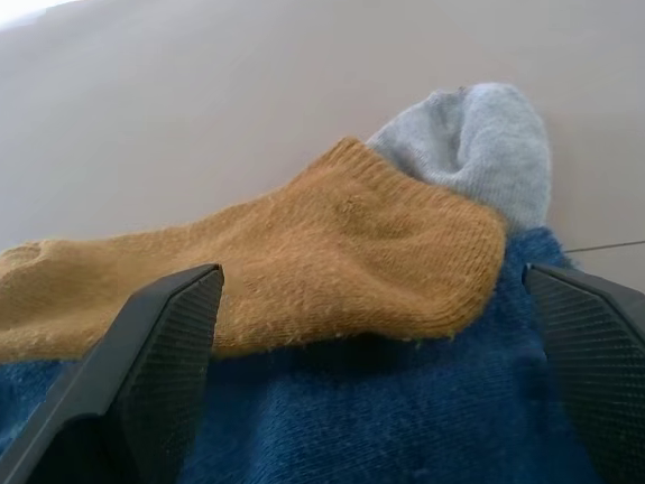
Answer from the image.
The mustard sock near column 310, row 252 is how far from the camera, in centimeters? No need to be exact. Return JSON.
Answer: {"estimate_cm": 12}
What is the depth value of the spot at pixel column 172, row 426, in centimeters? No need to be exact. Return JSON.
Answer: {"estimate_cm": 7}
what is distance of the spot at pixel column 484, row 197 to the camera
Measure in centimeters. No need to be exact. Return JSON.
Answer: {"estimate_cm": 13}
